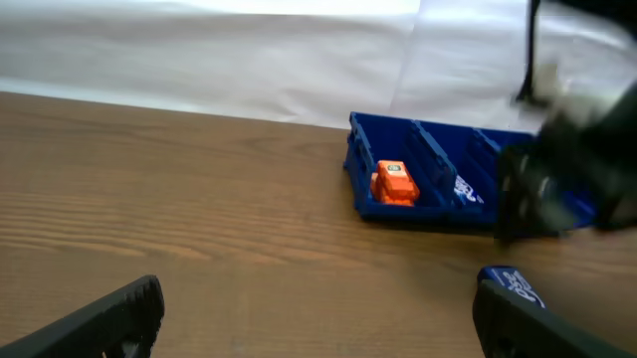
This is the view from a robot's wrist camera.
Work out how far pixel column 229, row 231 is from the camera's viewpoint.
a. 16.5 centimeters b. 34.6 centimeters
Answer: b. 34.6 centimeters
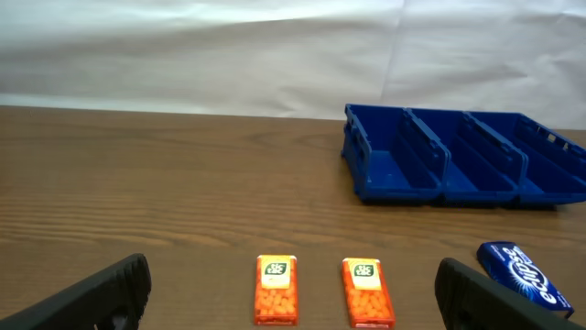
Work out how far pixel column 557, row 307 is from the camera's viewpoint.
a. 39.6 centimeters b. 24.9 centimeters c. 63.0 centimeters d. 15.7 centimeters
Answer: b. 24.9 centimeters
